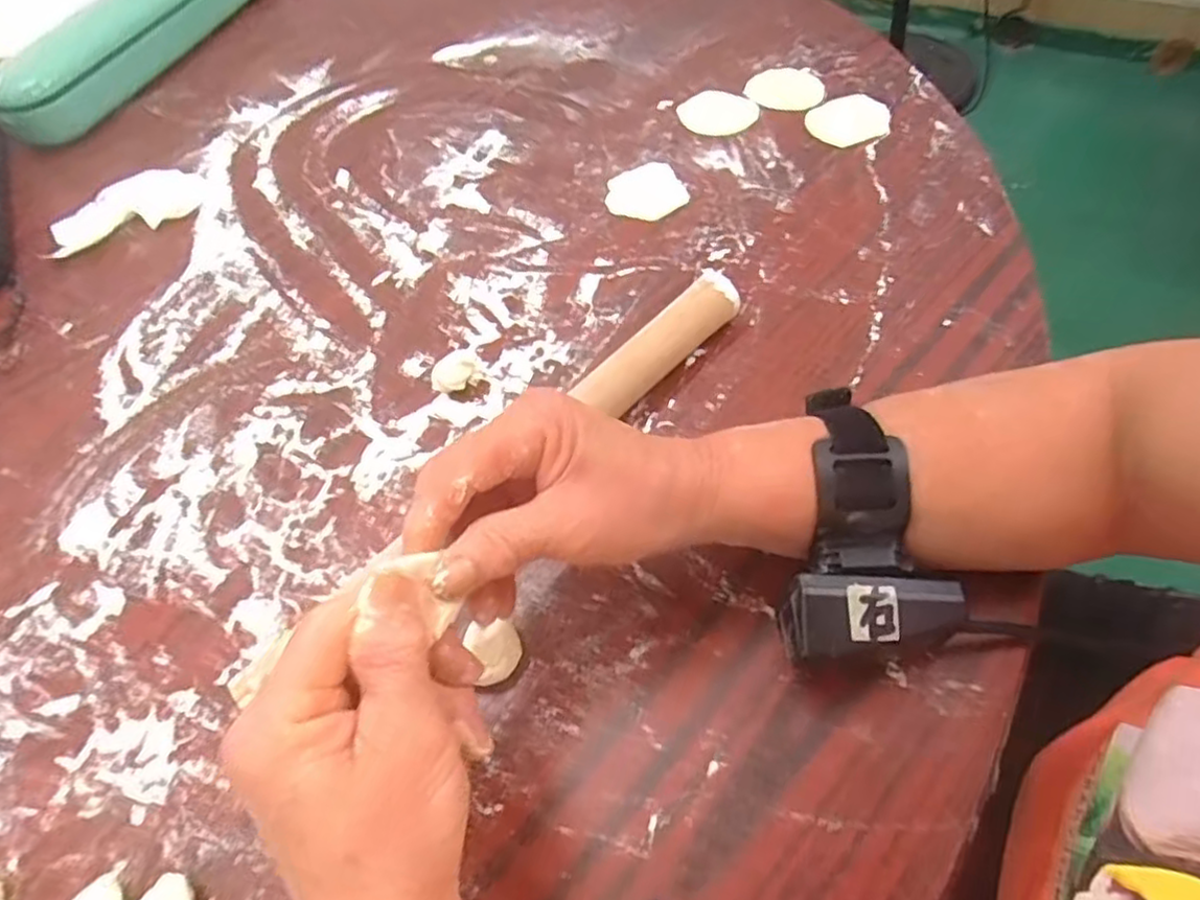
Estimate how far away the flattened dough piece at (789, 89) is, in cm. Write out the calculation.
Opposite edges: (743, 89), (825, 90)
Physical size ~ 6.4 cm
Size in the image = sqrt((825 - 743)**2 + (90 - 89)**2) = 82 px
Focal length ~ 710 px
Distance = focal length * physical size / size in the image = 710 * 6.4 / 82 = 55.4 cm
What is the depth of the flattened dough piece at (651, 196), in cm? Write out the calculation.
Opposite edges: (605, 194), (689, 194)
Physical size ~ 5.7 cm
Size in the image = 689 - 605 = 84 px
Distance = focal length * physical size / size in the image = 710 * 5.7 / 84 = 48.2 cm
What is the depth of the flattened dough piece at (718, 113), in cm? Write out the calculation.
Opposite edges: (676, 112), (760, 112)
Physical size ~ 6.4 cm
Size in the image = 760 - 676 = 84 px
Distance = focal length * physical size / size in the image = 710 * 6.4 / 84 = 54.1 cm
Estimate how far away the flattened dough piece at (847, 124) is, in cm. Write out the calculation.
Opposite edges: (807, 131), (889, 111)
Physical size ~ 6.3 cm
Size in the image = sqrt((889 - 807)**2 + (131 - 111)**2) = 84 px
Distance = focal length * physical size / size in the image = 710 * 6.3 / 84 = 53.2 cm
